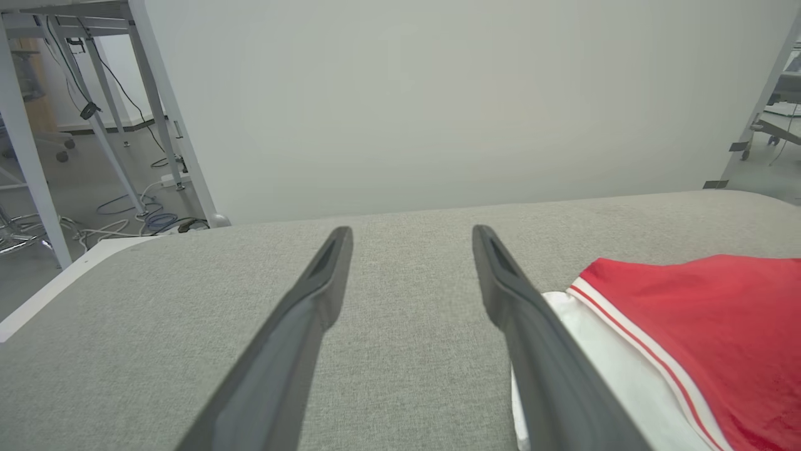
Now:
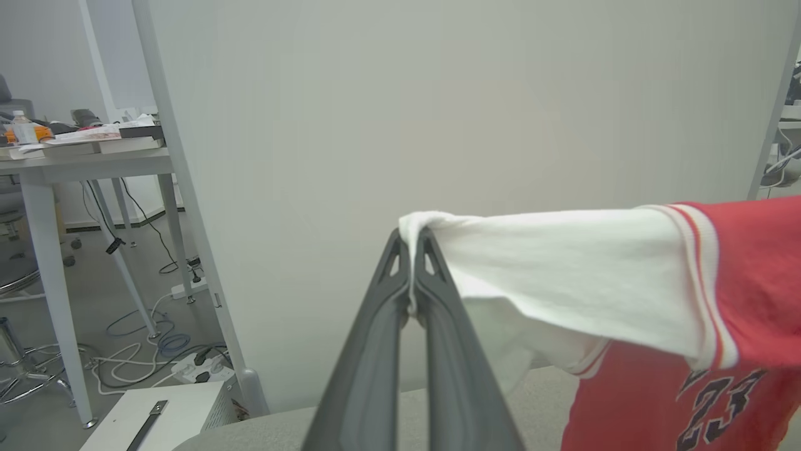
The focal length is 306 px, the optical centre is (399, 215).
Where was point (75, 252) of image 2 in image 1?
[68, 150]
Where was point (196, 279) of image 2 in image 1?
[185, 170]
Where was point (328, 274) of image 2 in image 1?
[295, 101]
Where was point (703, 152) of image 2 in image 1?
out of view
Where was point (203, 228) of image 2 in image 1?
[154, 35]
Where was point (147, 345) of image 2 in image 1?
[135, 221]
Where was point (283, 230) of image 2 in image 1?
[242, 40]
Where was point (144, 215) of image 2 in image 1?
[141, 118]
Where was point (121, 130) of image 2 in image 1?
out of view
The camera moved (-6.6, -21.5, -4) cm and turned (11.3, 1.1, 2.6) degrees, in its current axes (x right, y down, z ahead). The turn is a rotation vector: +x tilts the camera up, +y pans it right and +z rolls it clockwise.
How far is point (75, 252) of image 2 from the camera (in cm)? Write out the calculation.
Same point in image 1: (68, 150)
Lens distortion: too large to triangulate
Depth ≈ 212.8 cm
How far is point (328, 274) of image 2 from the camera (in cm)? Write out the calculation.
Same point in image 1: (295, 101)
Lens distortion: small
Corrected for the turn = (295, 101) rotated by (-11.3, -1.1, -2.6) degrees = (290, 170)
Shift in y = 170 - 274 = -104 px
Pixels from centre = 170 - 215 = -45 px
Depth = (focal length × move down - pixels from centre × move ahead) / shift = (306 × (-21.5) - (-45) × (-4)) / (-104) = (-6579 - 180) / (-104) = -6759 / (-104) = 65.0 cm
